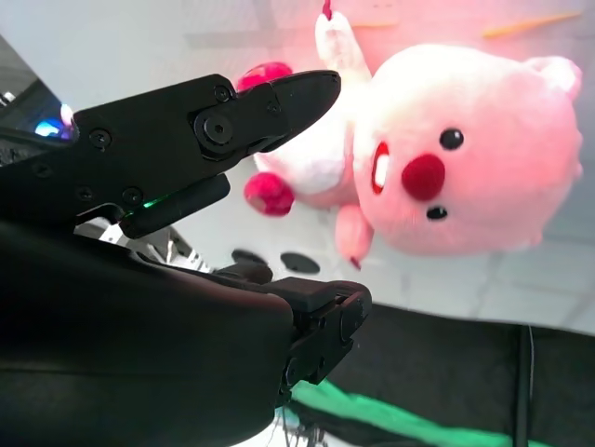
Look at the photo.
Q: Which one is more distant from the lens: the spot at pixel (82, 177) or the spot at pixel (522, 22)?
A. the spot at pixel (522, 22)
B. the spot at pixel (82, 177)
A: A. the spot at pixel (522, 22)
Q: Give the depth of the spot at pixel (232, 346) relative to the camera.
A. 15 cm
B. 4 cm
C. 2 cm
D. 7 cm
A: D. 7 cm
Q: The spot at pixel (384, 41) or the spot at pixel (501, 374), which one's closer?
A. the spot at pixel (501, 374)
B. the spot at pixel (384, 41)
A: B. the spot at pixel (384, 41)
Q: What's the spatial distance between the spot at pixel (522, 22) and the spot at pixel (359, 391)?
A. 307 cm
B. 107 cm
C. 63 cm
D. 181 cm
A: C. 63 cm
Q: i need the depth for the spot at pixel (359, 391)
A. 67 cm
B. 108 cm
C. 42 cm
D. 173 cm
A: A. 67 cm
